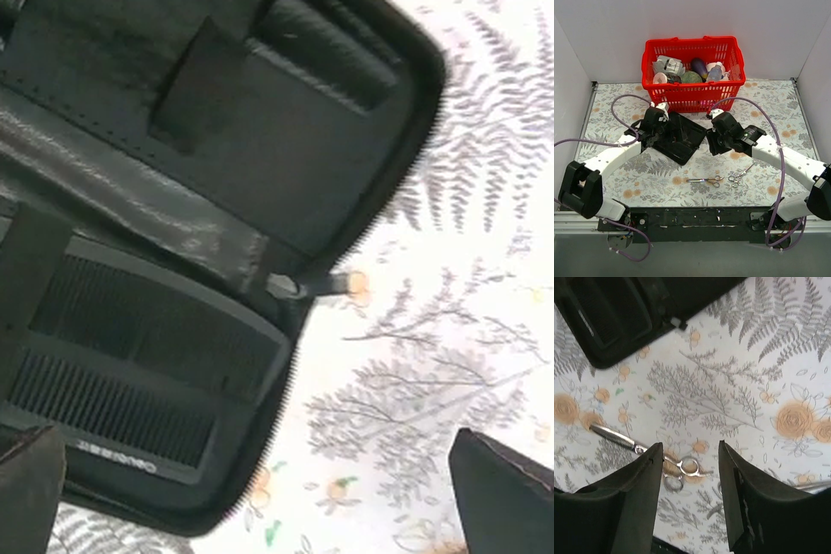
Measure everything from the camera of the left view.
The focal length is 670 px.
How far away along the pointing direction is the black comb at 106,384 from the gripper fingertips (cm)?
6.5
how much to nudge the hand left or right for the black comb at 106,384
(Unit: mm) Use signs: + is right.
-55
